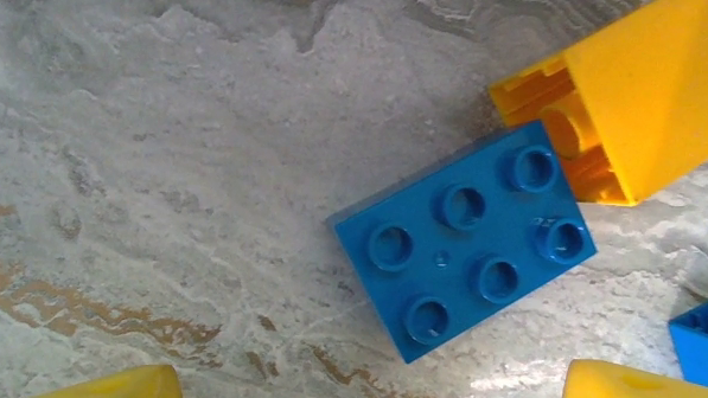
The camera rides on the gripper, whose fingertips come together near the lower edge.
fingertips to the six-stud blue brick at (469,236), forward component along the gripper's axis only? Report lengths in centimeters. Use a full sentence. Ignoring sideways offset, the six-stud blue brick at (469,236) is ahead of the fingertips along the gripper's axis by 1.3cm.
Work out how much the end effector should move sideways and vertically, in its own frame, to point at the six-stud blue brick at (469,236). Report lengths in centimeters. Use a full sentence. To center the six-stud blue brick at (469,236) on the tool axis, the gripper moves 2.0cm to the right and 2.8cm up.
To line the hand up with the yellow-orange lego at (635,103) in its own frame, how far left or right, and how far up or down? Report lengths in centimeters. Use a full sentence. Aligning the claw with the yellow-orange lego at (635,103) in the end effector's frame takes 4.8cm to the right and 5.4cm up.
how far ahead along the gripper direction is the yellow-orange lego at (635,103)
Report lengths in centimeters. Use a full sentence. The approach-axis offset between the TCP and the yellow-orange lego at (635,103) is 1.7cm.
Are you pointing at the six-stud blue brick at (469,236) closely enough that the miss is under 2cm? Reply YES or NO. NO
